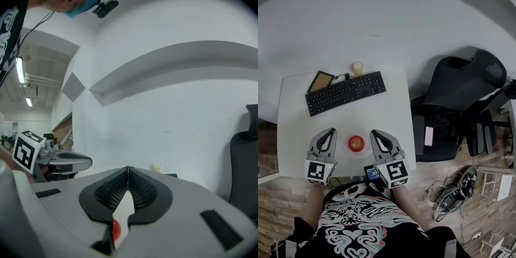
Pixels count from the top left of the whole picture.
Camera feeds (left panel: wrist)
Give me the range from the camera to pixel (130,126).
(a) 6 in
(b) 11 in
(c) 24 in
(c) 24 in
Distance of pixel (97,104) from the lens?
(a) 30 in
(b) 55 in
(a) 30 in
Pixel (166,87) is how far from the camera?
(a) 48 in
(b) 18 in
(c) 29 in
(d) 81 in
(b) 18 in
